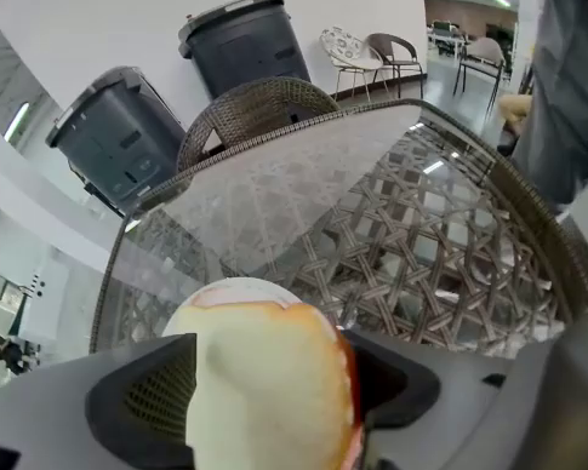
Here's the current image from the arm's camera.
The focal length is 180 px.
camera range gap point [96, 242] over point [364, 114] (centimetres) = 46.5
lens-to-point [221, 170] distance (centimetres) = 29.0
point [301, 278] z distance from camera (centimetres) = 17.0
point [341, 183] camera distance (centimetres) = 22.2
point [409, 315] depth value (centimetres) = 13.2
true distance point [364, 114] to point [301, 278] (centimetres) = 30.3
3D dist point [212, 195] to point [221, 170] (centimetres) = 5.9
